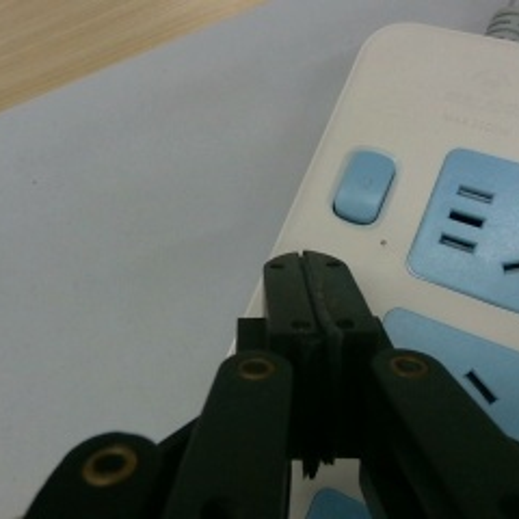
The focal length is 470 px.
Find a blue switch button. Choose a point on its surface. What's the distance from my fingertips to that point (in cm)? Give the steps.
Where the fingertips would meet: at (303, 291), depth ~ 11.4 cm
Blue switch button: at (366, 178), depth ~ 11.5 cm
Forward = object depth - fingertip depth = 11.5 - 11.4 = 0.1 cm
Right of the fingertips ~ 1.5 cm
Down from the fingertips ~ -2.7 cm
Straight-line distance = sqrt(forward**2 + right**2 + down**2) = sqrt(0.1**2 + 1.5**2 + (-2.7)**2) = 3.1 cm
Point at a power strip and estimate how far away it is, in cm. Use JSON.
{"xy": [463, 189], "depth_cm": 11.0}
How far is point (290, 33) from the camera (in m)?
0.169
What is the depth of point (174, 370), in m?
0.145
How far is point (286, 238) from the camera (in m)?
0.118
